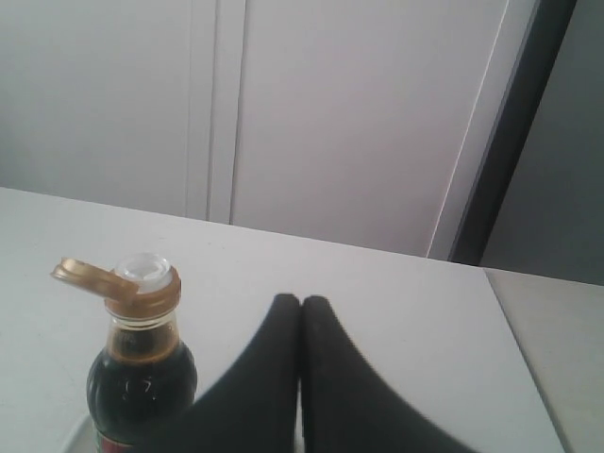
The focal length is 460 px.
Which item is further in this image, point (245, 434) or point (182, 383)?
point (182, 383)

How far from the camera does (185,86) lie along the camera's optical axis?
1.077 m

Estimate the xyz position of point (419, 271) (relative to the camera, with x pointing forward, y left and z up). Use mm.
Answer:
(718, -183, -100)

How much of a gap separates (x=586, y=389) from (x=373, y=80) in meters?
0.702

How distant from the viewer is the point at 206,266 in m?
0.663

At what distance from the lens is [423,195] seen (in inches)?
44.01

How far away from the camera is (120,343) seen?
0.263 m

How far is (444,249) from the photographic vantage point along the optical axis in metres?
1.170

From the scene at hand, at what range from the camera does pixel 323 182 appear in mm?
1138

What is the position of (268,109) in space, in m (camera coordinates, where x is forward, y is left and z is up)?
(1.079, 0.075, 0.226)

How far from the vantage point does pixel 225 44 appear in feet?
3.359

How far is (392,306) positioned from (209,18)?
732 mm

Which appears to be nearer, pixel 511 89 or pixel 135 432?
pixel 135 432

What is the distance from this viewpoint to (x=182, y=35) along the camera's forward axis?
103.0 cm

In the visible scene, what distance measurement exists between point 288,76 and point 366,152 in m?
0.249

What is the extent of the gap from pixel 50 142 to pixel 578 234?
1.275 metres

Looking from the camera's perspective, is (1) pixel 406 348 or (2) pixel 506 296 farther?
(2) pixel 506 296

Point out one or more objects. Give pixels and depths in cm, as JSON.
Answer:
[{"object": "whitish spout", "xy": [146, 270], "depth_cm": 26.1}]
